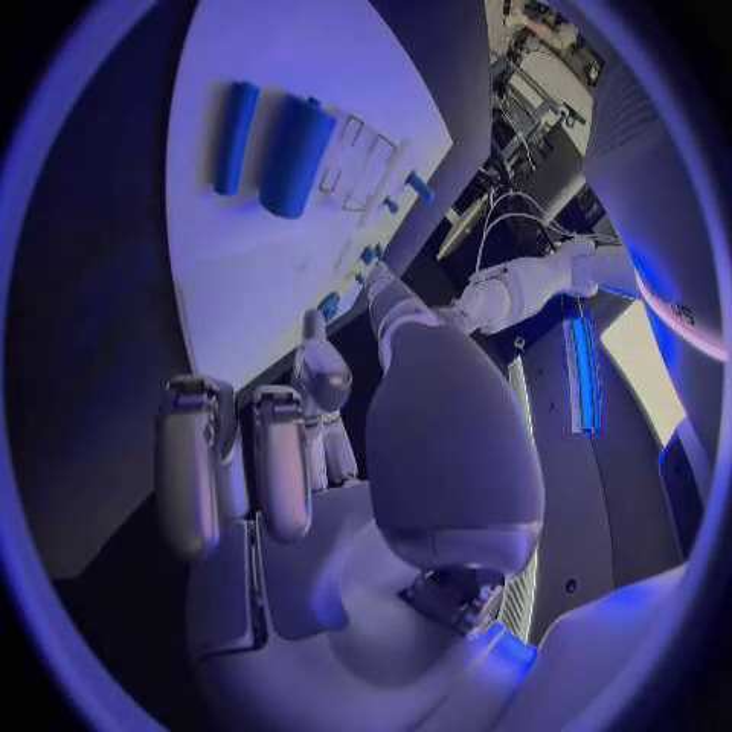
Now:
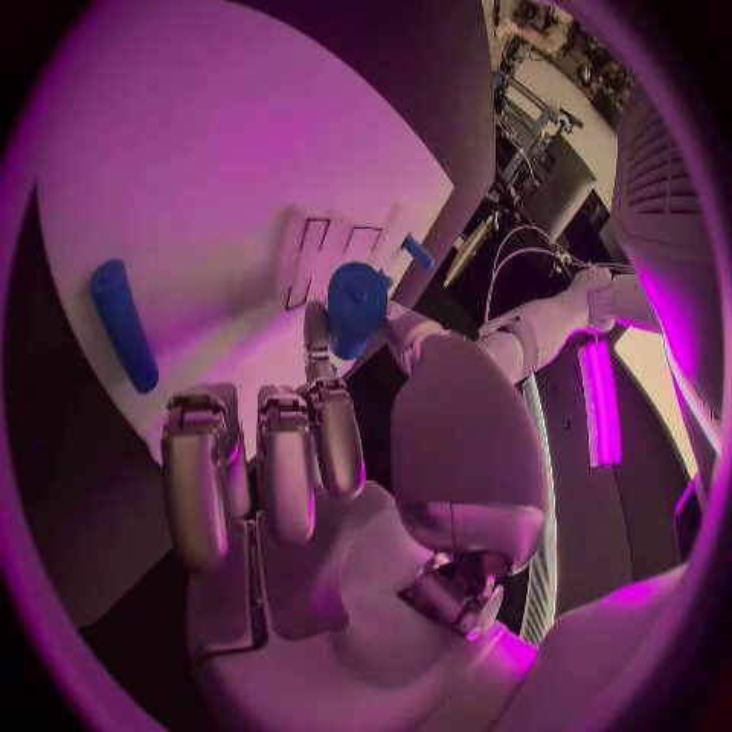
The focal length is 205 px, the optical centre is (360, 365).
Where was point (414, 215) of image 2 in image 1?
[419, 156]
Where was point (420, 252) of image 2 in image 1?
[425, 189]
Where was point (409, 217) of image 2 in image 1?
[415, 155]
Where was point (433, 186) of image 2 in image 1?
[436, 136]
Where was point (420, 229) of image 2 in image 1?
[424, 171]
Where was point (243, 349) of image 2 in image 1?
[276, 221]
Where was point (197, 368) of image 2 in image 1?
[238, 219]
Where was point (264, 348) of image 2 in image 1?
[291, 230]
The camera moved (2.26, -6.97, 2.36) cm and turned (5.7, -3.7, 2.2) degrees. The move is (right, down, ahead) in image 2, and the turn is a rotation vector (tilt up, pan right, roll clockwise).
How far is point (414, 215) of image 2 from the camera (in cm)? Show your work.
Match in image 1: (419, 156)
Lens distortion: too large to triangulate
Estimated depth ~ 21.7 cm
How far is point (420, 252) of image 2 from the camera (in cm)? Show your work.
Match in image 1: (425, 189)
Lens distortion: too large to triangulate
Estimated depth ~ 22.5 cm
